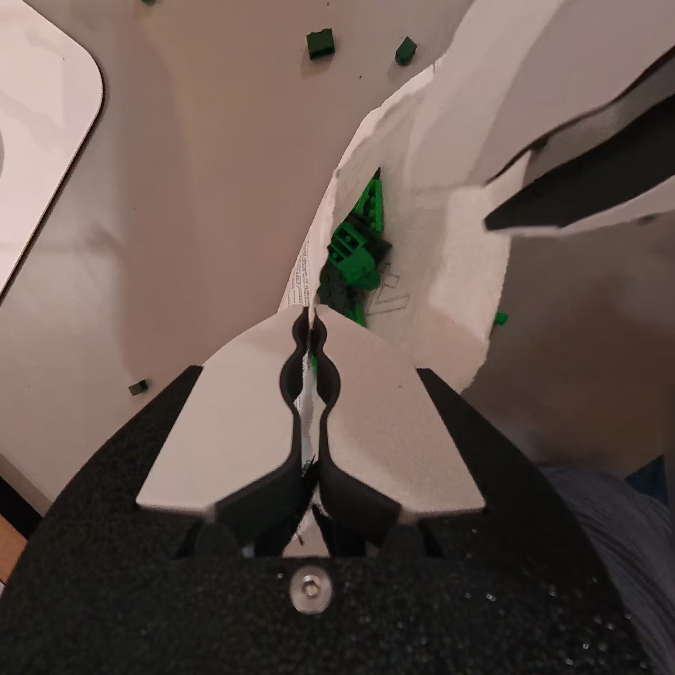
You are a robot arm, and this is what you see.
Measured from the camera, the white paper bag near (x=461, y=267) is fourteen centimetres away.
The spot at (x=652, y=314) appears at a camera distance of twenty-five centimetres.
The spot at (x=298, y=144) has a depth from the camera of twenty-four centimetres.
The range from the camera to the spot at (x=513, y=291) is twenty-five centimetres.
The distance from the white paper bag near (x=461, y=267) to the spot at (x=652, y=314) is nineteen centimetres.
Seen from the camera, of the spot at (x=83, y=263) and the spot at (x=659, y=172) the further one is the spot at (x=83, y=263).
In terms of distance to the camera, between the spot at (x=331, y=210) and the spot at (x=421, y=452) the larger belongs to the spot at (x=331, y=210).
